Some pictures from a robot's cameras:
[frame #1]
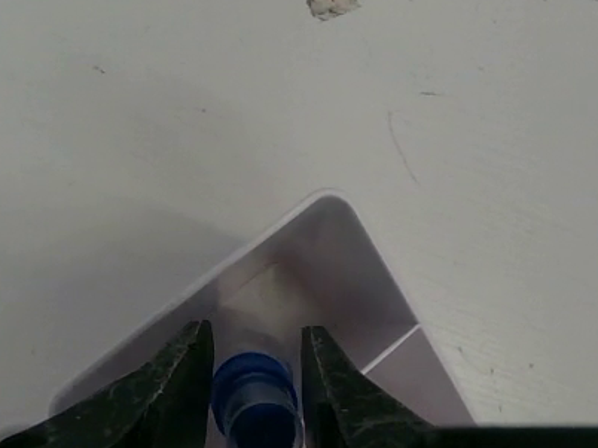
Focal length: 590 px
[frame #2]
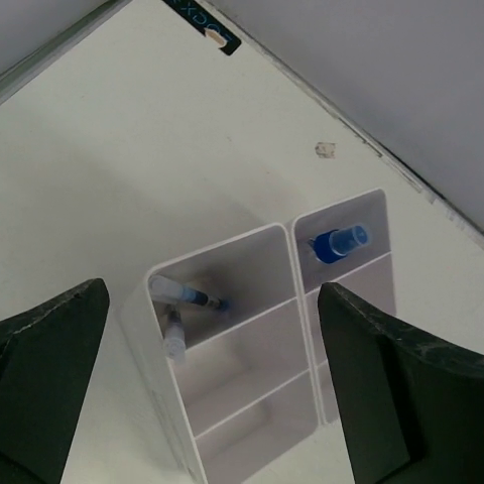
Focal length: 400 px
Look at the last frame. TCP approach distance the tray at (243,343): 70 millimetres
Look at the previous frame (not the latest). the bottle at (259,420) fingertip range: 35 millimetres
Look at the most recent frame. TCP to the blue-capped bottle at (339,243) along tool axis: 97 millimetres
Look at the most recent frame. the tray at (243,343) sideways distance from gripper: right: 20 millimetres
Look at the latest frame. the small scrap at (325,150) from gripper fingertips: 358 millimetres
